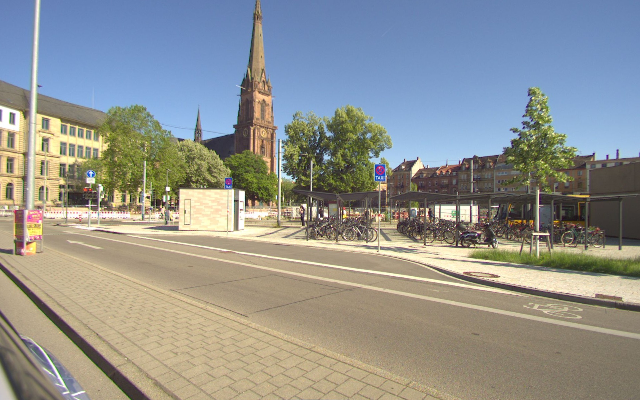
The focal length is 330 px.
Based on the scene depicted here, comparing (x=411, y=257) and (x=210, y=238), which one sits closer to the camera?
(x=411, y=257)

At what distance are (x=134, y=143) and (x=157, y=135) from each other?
20.4 feet

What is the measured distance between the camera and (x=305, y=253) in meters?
12.1

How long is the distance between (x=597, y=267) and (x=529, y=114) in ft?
17.2

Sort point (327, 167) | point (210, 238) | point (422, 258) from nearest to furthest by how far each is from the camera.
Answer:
point (422, 258), point (210, 238), point (327, 167)

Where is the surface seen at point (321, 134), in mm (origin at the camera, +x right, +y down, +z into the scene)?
(1363, -12201, 65287)

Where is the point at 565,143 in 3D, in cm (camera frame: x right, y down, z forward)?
(815, -174, 1080)

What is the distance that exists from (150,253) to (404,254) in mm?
8876

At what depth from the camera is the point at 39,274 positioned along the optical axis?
6.66 metres

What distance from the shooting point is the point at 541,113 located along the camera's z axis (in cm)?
1157

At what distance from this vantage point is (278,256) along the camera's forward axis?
11.4m

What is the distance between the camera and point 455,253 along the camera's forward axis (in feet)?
45.1

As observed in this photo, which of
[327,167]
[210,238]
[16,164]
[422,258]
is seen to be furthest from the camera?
[16,164]

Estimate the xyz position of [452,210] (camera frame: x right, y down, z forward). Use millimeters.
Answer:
(19191, 1610, 46397)

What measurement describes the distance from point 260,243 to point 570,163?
39.7 feet

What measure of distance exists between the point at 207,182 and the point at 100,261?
70.4m

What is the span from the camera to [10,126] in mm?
60733

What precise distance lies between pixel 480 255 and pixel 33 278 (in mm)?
12653

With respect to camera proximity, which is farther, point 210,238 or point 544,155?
point 210,238

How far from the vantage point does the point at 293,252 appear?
40.0 feet

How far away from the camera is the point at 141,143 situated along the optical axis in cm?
6479

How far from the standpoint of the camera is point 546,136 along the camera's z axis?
1090cm

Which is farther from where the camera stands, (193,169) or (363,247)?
(193,169)
